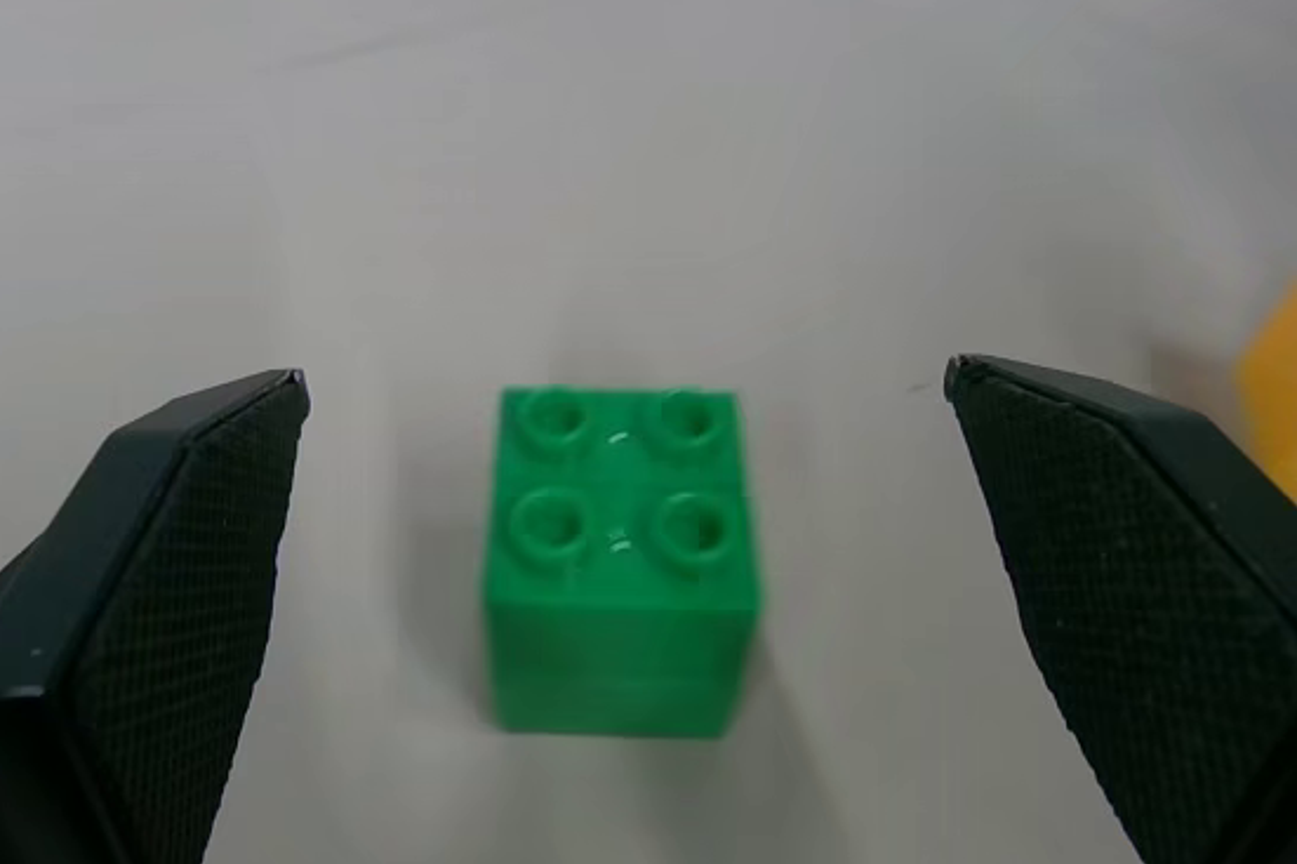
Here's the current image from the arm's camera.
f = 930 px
> How big is the green cube along its longest side? A rough figure will do. Reply in plain English.
close to 49 millimetres
> What's the actual width across the green cube? A rough figure will do. Reply in plain English.
Looks like 32 millimetres.
> What's the depth of the green cube in this frame? A rough figure will do. Reply in plain English.
111 millimetres or so.
